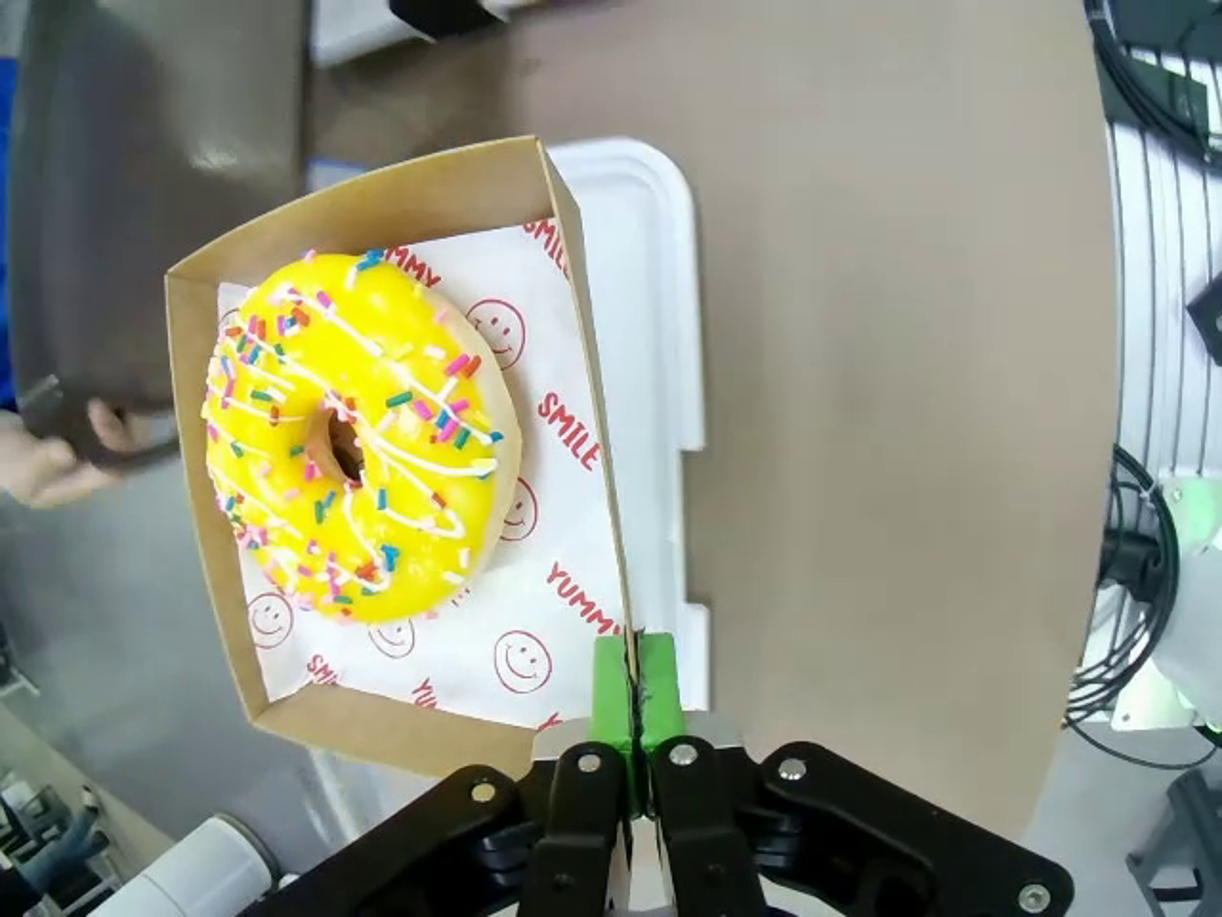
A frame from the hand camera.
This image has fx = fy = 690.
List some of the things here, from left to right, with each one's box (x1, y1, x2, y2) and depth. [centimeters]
- white cylindrical container: [94, 816, 277, 917]; 211.6 cm
- yellow donut: [202, 252, 521, 623]; 16.1 cm
- white plastic tray: [550, 138, 710, 709]; 39.0 cm

